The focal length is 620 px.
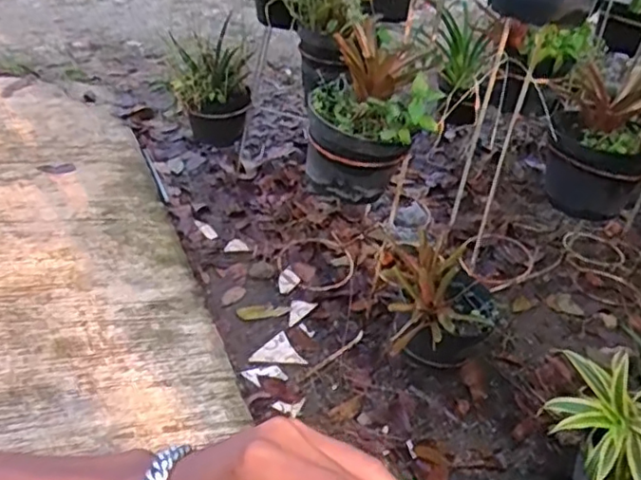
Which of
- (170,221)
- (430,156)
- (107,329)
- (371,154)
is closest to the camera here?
(371,154)

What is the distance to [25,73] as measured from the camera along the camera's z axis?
5.329 ft

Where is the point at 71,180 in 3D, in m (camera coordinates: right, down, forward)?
(-0.521, -0.125, 1.302)

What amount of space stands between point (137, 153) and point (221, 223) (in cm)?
32.3

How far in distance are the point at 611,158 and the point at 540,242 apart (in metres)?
0.732

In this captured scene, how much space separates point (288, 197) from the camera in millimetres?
1450

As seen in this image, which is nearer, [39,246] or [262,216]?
[39,246]

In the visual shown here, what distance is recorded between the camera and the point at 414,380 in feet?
3.470

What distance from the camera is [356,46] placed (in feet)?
2.450

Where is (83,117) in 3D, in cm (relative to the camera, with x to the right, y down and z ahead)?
(-57.9, -30.0, 151.4)

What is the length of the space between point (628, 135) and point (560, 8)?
0.688ft

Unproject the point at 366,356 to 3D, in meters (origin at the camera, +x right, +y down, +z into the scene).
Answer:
(0.079, 0.201, 1.080)

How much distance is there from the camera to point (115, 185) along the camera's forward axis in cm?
133.1

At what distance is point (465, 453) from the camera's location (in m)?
0.963

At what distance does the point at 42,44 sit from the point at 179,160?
0.675m

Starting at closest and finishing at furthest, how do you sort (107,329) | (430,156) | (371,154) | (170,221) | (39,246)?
(371,154) → (107,329) → (39,246) → (170,221) → (430,156)

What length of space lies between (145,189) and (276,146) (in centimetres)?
43.7

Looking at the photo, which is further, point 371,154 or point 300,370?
point 300,370

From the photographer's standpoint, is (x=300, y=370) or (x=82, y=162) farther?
(x=82, y=162)

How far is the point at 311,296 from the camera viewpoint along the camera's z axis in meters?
1.179

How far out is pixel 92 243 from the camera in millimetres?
1147

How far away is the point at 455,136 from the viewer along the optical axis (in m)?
1.780

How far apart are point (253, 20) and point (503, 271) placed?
1.273m
